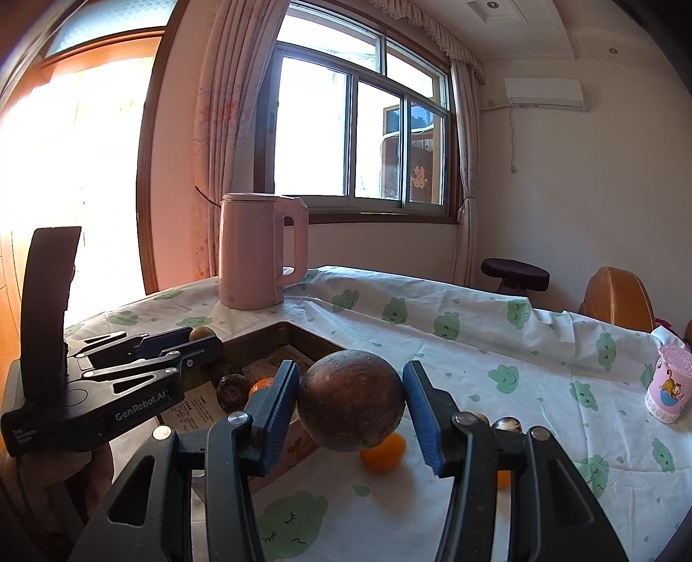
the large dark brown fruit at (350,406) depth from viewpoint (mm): 97
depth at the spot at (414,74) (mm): 1671
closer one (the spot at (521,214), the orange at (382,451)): orange at (382,451)
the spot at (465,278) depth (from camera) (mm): 2266
